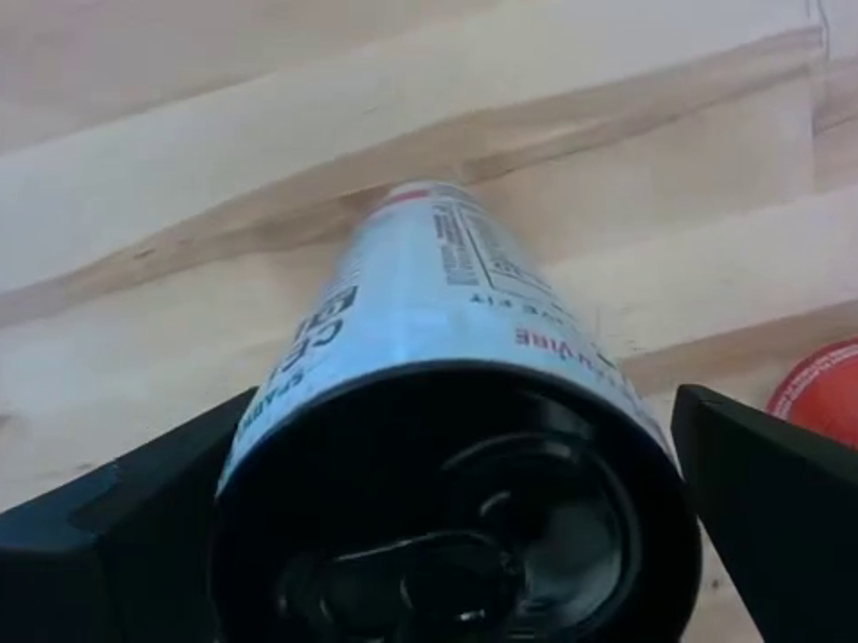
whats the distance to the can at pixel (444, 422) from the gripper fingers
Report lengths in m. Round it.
0.04

